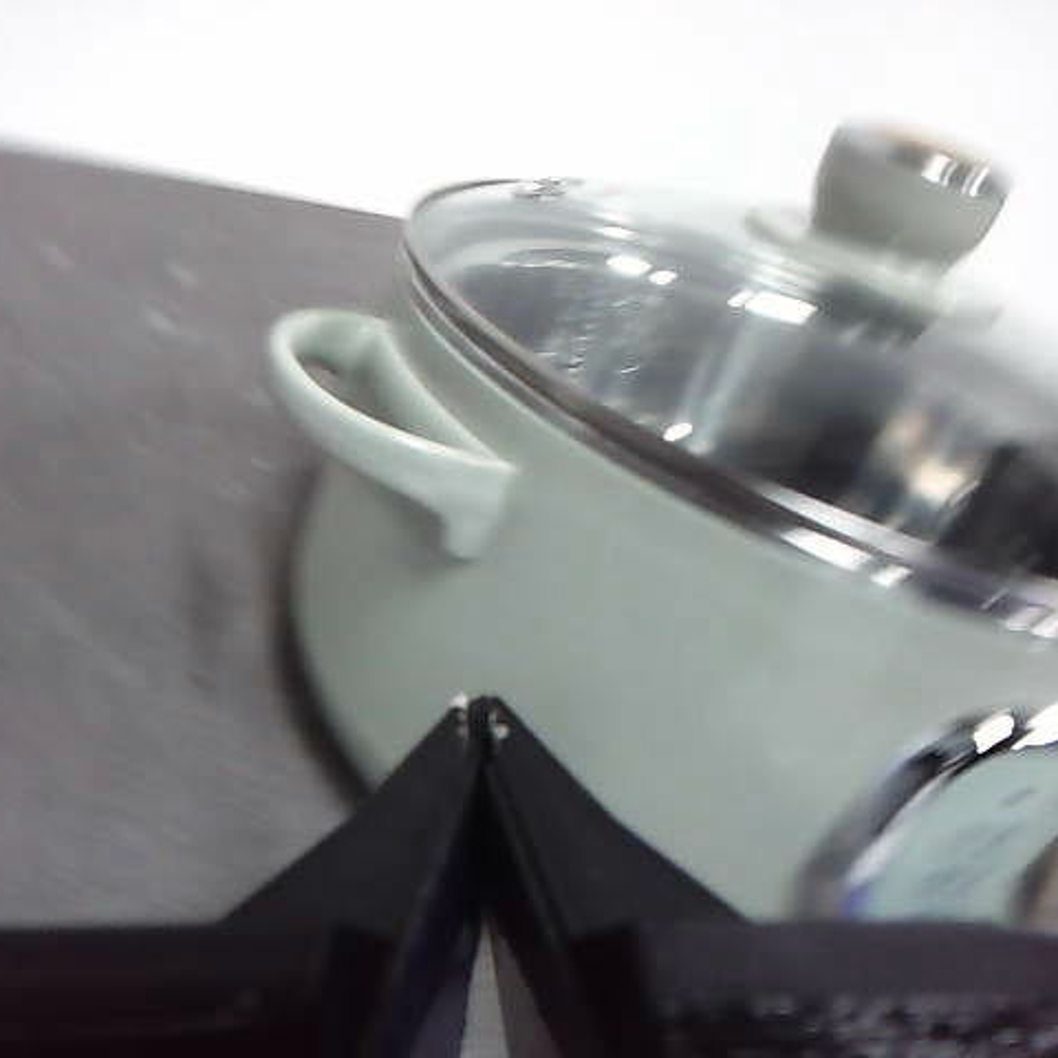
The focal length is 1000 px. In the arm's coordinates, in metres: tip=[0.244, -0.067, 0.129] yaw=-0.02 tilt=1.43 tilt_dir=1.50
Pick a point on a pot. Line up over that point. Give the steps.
Pot: pixel (640, 640)
Going straight down, the gripper lands: below the image
Gap right in the image ≈ 0.039 m
Gap up in the image ≈ 0.059 m
Image right, in the arm's axes = (cos(yaw), sin(yaw)) = (cos(-0.02), sin(-0.02)) = (1.000, -0.020)
Image up, in the arm's axes = (-sin(yaw), cos(yaw)) = (0.020, 1.000)
Move = gap right · image right + gap up · image up = 0.039 · (1.000, -0.020) + 0.059 · (0.020, 1.000) = (0.040, 0.058) m
New position = tip + move = (0.244, -0.067) + (0.040, 0.058) = (0.284, -0.009) m
Length of the move = √(0.040² + 0.058²) = 0.070 m
Lined up already (within 0.02 m)? 0.070 ≥ 0.02, so no
